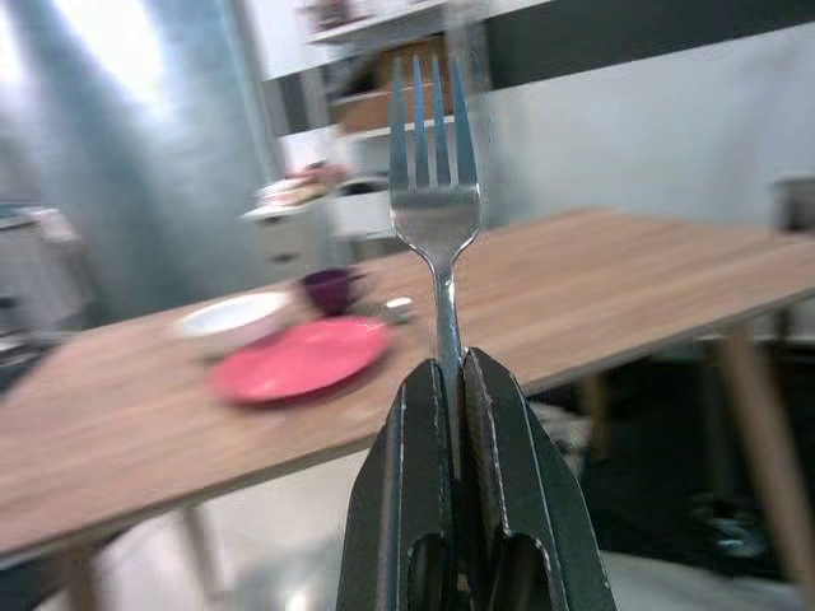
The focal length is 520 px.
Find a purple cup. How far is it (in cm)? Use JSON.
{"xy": [333, 289], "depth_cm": 75.0}
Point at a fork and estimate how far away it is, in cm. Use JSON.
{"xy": [437, 217], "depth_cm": 13.4}
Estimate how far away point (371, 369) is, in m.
0.580
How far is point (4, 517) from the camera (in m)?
0.449
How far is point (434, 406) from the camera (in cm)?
8.2
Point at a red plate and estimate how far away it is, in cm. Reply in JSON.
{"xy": [301, 362], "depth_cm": 61.2}
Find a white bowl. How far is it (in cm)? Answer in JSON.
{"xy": [222, 327], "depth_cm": 76.7}
